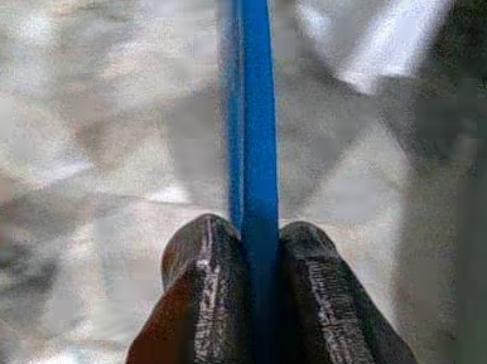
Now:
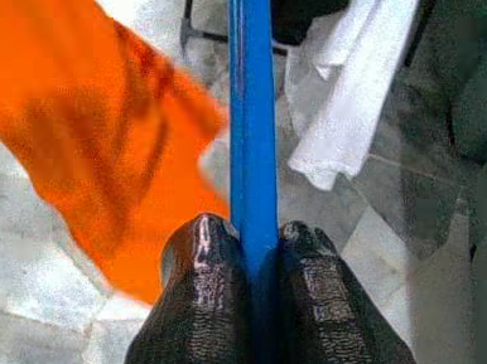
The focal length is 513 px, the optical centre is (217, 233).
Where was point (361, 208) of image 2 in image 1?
[369, 118]
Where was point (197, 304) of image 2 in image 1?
on the gripper
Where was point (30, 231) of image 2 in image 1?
[33, 99]
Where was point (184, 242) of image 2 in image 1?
on the gripper
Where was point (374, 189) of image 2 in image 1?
[388, 104]
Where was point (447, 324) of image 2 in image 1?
[433, 241]
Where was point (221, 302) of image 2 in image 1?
on the gripper
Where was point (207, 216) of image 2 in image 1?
on the gripper
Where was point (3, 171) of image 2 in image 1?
[8, 35]
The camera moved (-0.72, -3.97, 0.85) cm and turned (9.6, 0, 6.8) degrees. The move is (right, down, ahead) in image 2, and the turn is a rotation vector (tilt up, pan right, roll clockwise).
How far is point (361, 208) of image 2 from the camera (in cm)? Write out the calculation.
Same point in image 1: (369, 118)
Lens distortion: small
Corrected for the turn = (369, 118) rotated by (-9.6, 0, -6.8) degrees = (356, 189)
Parallax in y = 189 − 208 = -19 px
Pixels from centre = 189 − 233 = -44 px
Depth = (focal length × move down − pixels from centre × move ahead) / parallax = (513 × (-3.97) − (-44) × 0.85) / (-19) = (-2036.61 − (-37.4)) / (-19) = -1999.21 / (-19) = 105.2 cm
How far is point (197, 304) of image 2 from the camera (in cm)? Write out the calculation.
Same point in image 1: it moves with the camera, so can't triangulate
Estimated depth ≈ 6.7 cm
